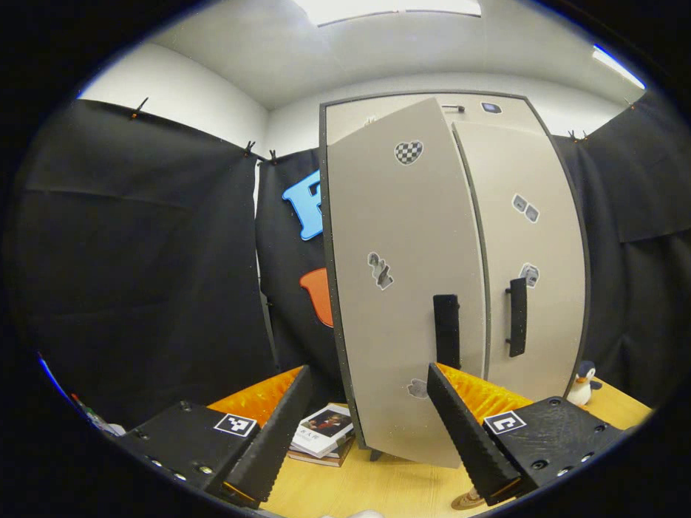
(1) How far away from the viewer does the point at column 457, row 326 sit?
Solution: About 27 cm.
(2) Which of the point at column 497, row 345 and the point at column 270, row 192 is at the front, depth-wise?
Solution: The point at column 497, row 345.
(3) distance camera the point at column 431, row 136
Solution: About 29 cm.
(4) Relative to the camera, is the point at column 346, row 290 nearer than the point at column 315, row 180? Reply YES or NO.
Solution: YES.
(5) Give the depth of the point at column 269, row 316 relative to the camera.
Solution: About 107 cm.
